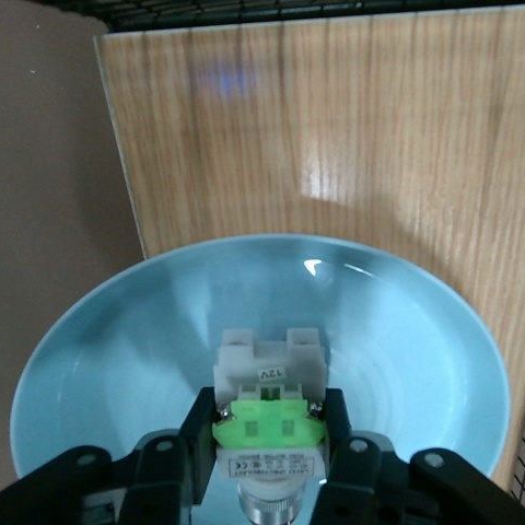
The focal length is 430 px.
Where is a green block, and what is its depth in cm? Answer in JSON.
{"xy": [278, 423], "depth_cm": 13.5}
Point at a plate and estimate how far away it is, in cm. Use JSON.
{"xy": [117, 372], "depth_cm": 15.4}
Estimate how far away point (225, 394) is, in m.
0.139
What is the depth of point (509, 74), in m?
0.130
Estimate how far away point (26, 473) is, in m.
0.148
